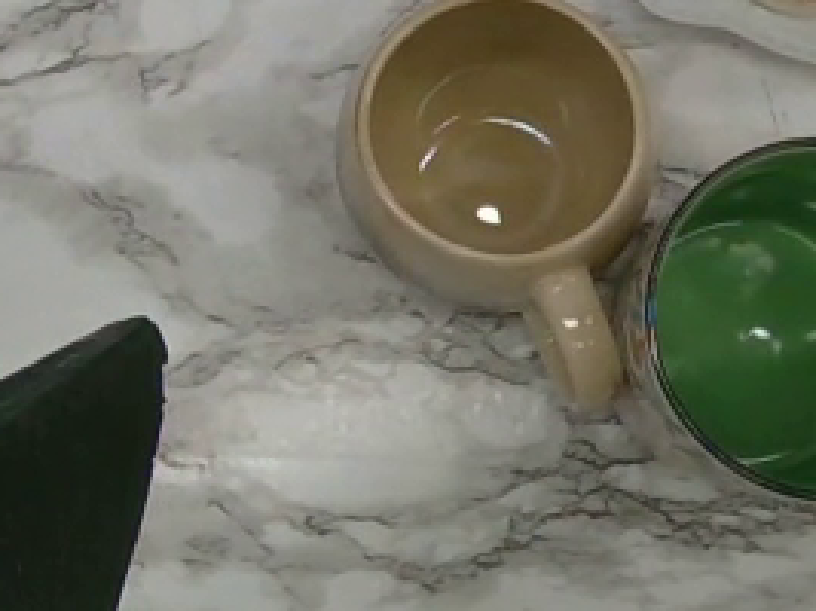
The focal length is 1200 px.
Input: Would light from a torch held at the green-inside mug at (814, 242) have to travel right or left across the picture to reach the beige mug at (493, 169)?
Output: left
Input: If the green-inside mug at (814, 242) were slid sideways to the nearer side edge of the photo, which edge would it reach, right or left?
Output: right
